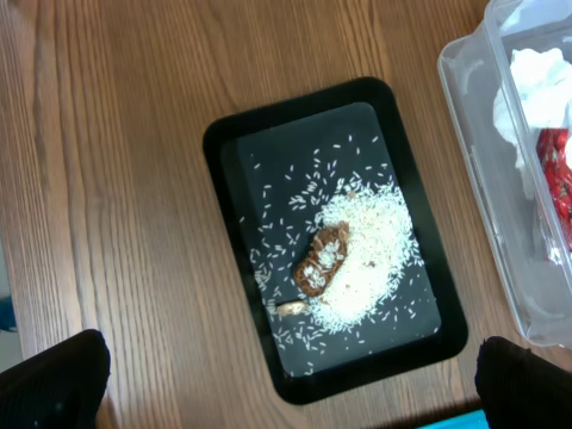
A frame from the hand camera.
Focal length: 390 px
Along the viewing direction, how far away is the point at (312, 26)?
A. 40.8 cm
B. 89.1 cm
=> A
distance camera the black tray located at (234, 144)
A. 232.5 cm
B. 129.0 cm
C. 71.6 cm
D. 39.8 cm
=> D
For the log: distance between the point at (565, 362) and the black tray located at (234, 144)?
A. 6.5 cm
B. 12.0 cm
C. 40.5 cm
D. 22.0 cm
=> C
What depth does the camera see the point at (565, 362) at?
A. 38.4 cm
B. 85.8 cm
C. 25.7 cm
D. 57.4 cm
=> A
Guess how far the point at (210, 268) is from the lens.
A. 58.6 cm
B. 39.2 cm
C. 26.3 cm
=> B
